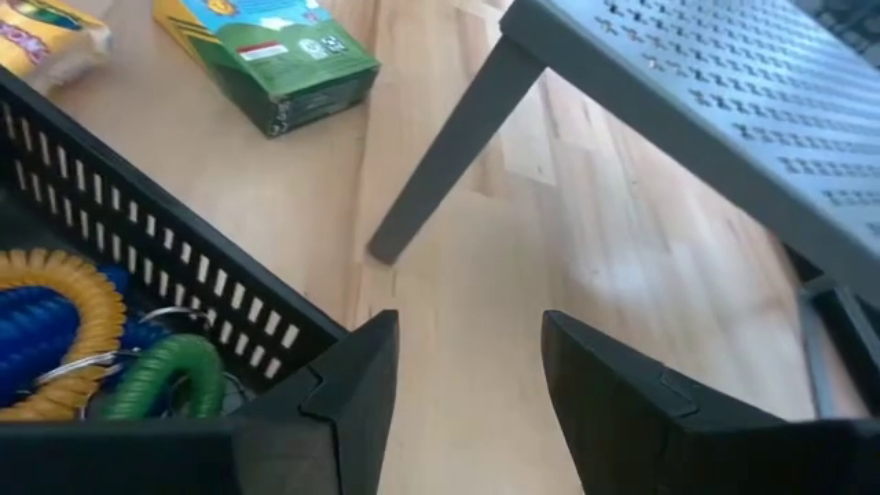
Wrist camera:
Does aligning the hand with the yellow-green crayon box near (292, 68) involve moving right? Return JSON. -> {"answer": false}
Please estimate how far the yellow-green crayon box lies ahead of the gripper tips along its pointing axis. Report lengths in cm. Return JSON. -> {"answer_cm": 14.0}
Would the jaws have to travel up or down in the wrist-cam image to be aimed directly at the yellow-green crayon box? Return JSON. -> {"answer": "up"}
